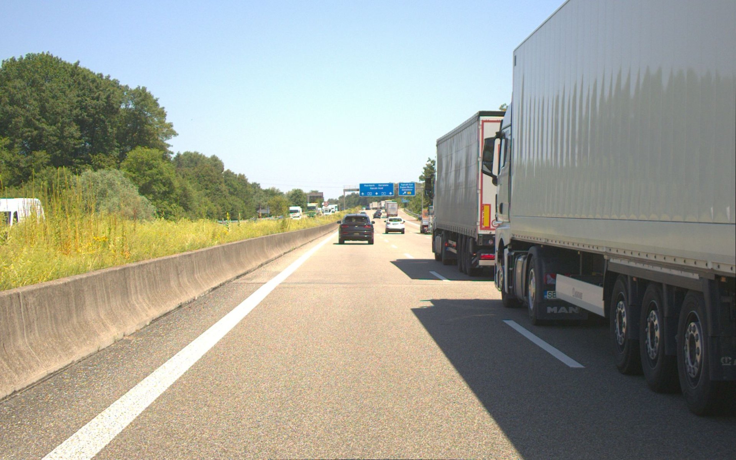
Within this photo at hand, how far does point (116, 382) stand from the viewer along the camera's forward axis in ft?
39.2

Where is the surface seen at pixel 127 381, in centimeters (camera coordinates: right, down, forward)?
(-218, 142, 1197)

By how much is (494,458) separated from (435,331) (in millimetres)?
9060

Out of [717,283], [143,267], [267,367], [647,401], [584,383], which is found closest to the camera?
[717,283]

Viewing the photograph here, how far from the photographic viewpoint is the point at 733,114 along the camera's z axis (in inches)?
354

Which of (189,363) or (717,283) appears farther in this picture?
(189,363)

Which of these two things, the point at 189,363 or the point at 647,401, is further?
the point at 189,363

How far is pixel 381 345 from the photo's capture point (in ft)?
50.5

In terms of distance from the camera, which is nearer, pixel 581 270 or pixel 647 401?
pixel 647 401

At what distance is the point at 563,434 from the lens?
929 cm

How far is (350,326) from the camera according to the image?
18.0 m

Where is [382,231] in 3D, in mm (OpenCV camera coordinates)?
(916, 350, 72274)

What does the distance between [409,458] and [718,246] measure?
2786 mm

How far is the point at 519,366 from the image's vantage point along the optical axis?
44.1ft

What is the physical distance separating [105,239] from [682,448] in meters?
12.3

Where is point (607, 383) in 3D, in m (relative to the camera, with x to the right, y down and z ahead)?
(2.23, 1.45, 12.13)

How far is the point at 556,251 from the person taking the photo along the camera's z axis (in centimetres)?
1714

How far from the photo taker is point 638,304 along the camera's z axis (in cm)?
1216

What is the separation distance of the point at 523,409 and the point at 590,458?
209cm

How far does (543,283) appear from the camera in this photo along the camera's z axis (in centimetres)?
1796

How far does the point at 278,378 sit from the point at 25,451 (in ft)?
13.1

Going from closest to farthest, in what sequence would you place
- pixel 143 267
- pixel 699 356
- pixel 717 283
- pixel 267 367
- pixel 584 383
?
pixel 717 283
pixel 699 356
pixel 584 383
pixel 267 367
pixel 143 267

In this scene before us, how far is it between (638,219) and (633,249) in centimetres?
36
